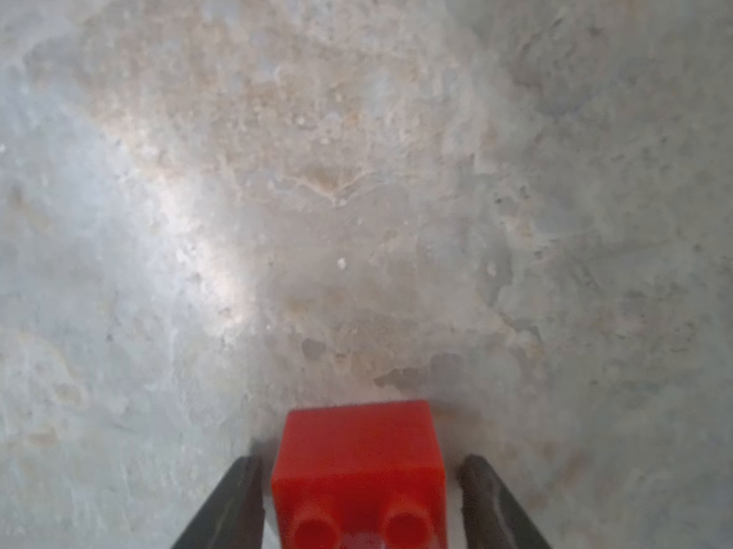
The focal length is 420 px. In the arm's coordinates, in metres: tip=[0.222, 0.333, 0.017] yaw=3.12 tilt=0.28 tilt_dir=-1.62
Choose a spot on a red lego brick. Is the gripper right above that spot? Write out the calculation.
Red lego brick: pixel (360, 461)
Spot straight below the gripper: (359, 475)
Error right in the picture ~ 0.001 m
Error up in the picture ~ 0.015 m
Picture right, in the arm's axes = (cos(yaw), sin(yaw)) = (cos(3.12), sin(3.12)) = (-1.000, 0.022)
Picture up, in the arm's axes = (-sin(yaw), cos(yaw)) = (-0.022, -1.000)
Move = error right * picture right + error up * picture up = 0.001 * (-1.000, 0.022) + 0.015 * (-0.022, -1.000) = (-0.001, -0.015) m
Goal = tip + move = (0.222, 0.333) + (-0.001, -0.015) = (0.221, 0.318) m
Length of the move = sqrt((-0.001)**2 + (-0.015)**2) = 0.015 m
Lined up (within 0.02 m)? 0.015 < 0.02, so yes
